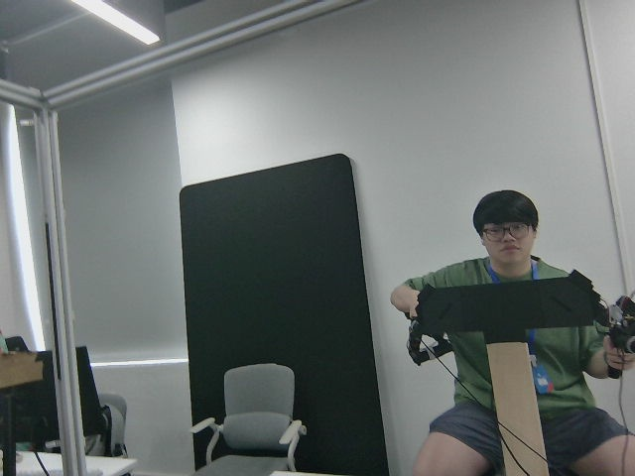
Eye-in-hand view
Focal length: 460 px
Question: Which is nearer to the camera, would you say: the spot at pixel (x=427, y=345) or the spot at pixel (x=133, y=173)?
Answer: the spot at pixel (x=427, y=345)

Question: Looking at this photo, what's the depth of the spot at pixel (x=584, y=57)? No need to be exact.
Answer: about 2.2 m

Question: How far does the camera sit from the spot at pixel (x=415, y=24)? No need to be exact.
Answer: about 2.5 m

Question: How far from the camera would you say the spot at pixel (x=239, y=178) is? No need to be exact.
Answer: about 2.8 m

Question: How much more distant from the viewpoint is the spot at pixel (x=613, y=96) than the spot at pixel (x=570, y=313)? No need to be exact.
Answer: about 1.1 m

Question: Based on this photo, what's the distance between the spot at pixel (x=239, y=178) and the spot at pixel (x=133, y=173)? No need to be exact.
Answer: about 1.0 m

